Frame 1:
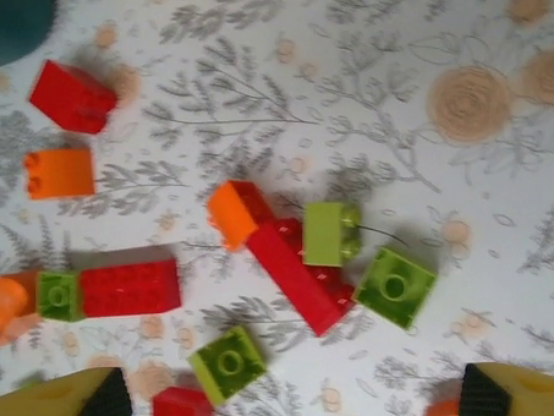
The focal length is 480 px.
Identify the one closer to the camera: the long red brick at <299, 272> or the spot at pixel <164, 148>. Looking at the long red brick at <299, 272> and the spot at pixel <164, 148>, what sits nearer the lens is the long red brick at <299, 272>.
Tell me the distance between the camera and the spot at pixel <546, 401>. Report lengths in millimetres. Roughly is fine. In this image, the depth of the spot at pixel <546, 401> is roughly 71 mm.
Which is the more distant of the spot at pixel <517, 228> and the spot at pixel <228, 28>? Ranking the spot at pixel <517, 228> and the spot at pixel <228, 28> by depth, the farther comes out as the spot at pixel <228, 28>.
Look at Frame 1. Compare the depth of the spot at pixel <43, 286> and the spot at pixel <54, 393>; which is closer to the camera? Of the two, the spot at pixel <43, 286> and the spot at pixel <54, 393>, the one nearest the camera is the spot at pixel <54, 393>.
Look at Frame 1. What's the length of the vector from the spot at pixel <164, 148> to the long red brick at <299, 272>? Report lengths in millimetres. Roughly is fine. The real-world distance between the spot at pixel <164, 148> and the long red brick at <299, 272> is approximately 129 mm.
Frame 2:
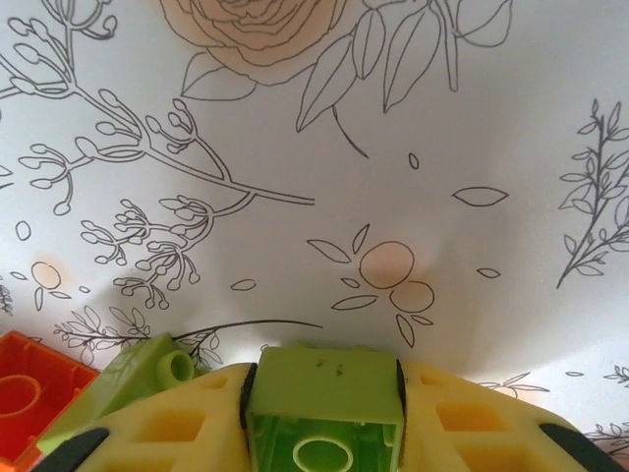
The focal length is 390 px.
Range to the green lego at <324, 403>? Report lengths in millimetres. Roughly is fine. The depth at the green lego at <324, 403> is 79 mm.
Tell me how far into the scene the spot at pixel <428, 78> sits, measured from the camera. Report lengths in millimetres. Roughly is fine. The spot at pixel <428, 78> sits 68 mm from the camera.
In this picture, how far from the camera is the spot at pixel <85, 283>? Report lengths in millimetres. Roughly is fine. Measured from the camera, the spot at pixel <85, 283> is 105 mm away.
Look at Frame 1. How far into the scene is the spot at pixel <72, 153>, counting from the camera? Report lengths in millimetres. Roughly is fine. The distance from the camera to the spot at pixel <72, 153> comes out to 323 mm.
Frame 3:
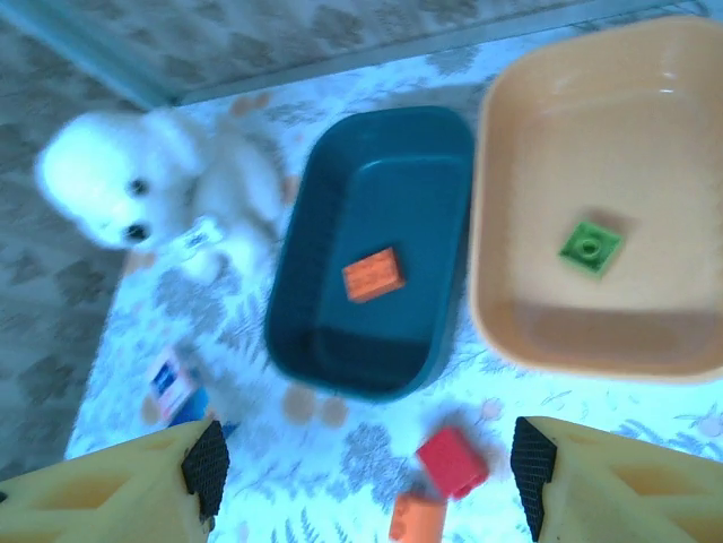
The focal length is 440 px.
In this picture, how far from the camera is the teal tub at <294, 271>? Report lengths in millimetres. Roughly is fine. The image puts the teal tub at <294, 271> at a depth of 408 mm.
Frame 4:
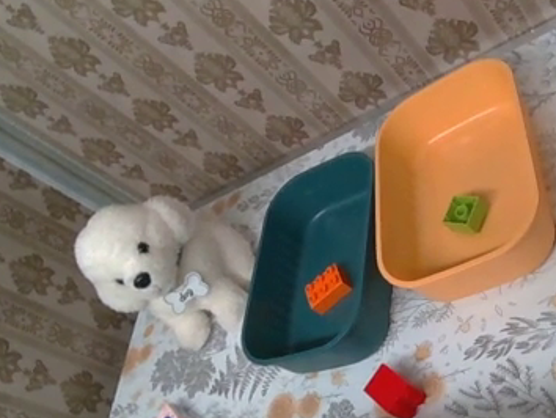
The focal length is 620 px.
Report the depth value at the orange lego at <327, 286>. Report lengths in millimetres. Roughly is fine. Seen from the camera, the orange lego at <327, 286> lies at a depth of 672 mm.
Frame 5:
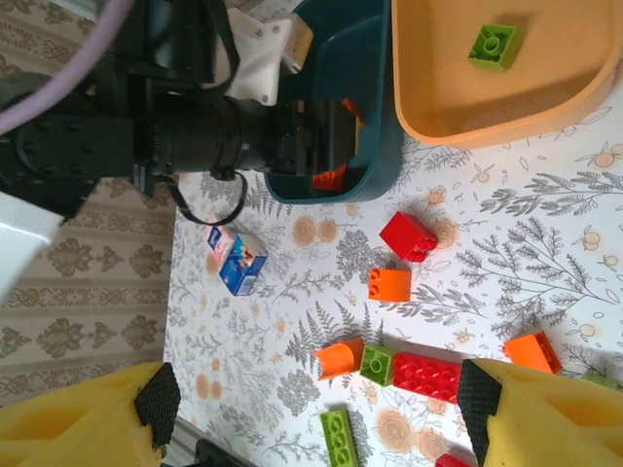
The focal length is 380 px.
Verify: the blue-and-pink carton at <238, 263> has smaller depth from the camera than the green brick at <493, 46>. no
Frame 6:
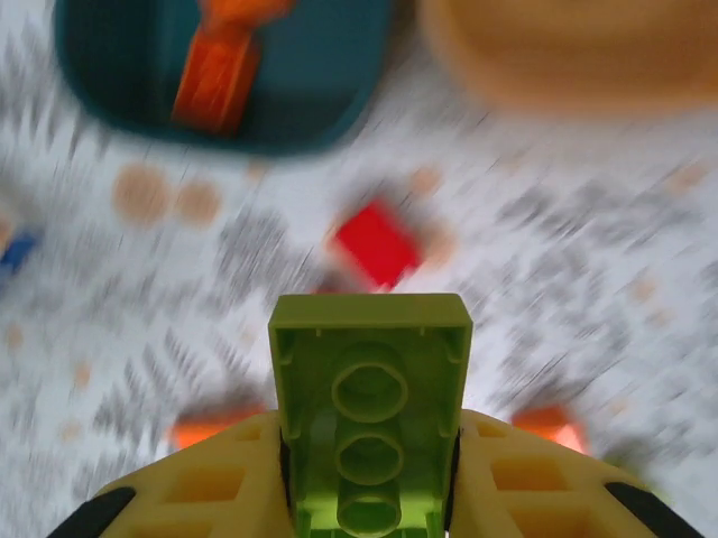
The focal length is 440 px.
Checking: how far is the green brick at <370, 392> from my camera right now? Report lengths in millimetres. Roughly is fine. Looking through the camera, the green brick at <370, 392> is about 81 mm away.
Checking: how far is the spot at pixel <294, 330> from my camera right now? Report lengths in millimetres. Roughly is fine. The depth at the spot at pixel <294, 330> is 77 mm.
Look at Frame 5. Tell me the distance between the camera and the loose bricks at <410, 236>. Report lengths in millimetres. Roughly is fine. Measured from the camera, the loose bricks at <410, 236> are 357 mm away.
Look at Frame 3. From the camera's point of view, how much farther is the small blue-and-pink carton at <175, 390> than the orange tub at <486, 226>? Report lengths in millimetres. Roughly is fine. Compared with the orange tub at <486, 226>, the small blue-and-pink carton at <175, 390> is farther from the lens by 143 mm.
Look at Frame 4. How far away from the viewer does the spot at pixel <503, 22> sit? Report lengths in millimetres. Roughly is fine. The distance between the lens and the spot at pixel <503, 22> is 717 mm.
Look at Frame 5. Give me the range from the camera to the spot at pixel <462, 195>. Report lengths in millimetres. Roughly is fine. Relative to the camera, the spot at pixel <462, 195> sits at a depth of 358 mm.
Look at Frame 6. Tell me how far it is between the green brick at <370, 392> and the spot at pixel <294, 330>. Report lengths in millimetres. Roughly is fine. distance from the green brick at <370, 392> to the spot at pixel <294, 330> is roughly 19 mm
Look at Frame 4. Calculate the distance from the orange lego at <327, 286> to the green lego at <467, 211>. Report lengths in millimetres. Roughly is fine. The Euclidean distance from the orange lego at <327, 286> to the green lego at <467, 211> measures 178 mm.
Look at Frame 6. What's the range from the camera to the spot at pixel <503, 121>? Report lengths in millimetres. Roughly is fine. The camera sees the spot at pixel <503, 121> at a depth of 246 mm.
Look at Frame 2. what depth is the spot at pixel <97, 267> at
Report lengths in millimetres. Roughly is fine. The spot at pixel <97, 267> sits 102 mm from the camera.
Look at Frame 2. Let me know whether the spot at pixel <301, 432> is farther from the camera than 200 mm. no
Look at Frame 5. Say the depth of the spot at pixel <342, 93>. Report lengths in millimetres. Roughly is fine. The distance from the camera to the spot at pixel <342, 93> is 470 mm.
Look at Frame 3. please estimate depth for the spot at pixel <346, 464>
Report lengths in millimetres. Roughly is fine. The z-distance from the camera to the spot at pixel <346, 464> is 383 mm.
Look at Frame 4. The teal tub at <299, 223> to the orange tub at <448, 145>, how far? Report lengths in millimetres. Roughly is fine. The distance separating the teal tub at <299, 223> and the orange tub at <448, 145> is roughly 209 mm.
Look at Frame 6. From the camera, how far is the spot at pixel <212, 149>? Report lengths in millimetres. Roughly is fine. As far as I can tell, the spot at pixel <212, 149> is 203 mm from the camera.
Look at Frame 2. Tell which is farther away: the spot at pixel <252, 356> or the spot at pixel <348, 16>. Ranking the spot at pixel <252, 356> and the spot at pixel <348, 16> by depth, the farther comes out as the spot at pixel <252, 356>.
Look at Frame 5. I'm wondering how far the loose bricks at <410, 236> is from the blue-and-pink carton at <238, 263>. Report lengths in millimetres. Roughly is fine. The blue-and-pink carton at <238, 263> and the loose bricks at <410, 236> sit about 274 mm from each other.
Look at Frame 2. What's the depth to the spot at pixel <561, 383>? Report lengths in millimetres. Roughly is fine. Along the camera's viewing axis, the spot at pixel <561, 383> is 90 mm out.
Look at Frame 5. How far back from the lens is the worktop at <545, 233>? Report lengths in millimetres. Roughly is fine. The worktop at <545, 233> is at a depth of 308 mm.
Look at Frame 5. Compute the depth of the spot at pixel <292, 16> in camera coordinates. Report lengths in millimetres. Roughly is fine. The spot at pixel <292, 16> sits 301 mm from the camera.
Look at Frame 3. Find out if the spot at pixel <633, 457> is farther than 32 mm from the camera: yes
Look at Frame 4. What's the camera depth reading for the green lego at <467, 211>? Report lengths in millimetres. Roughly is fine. The green lego at <467, 211> sits 580 mm from the camera.
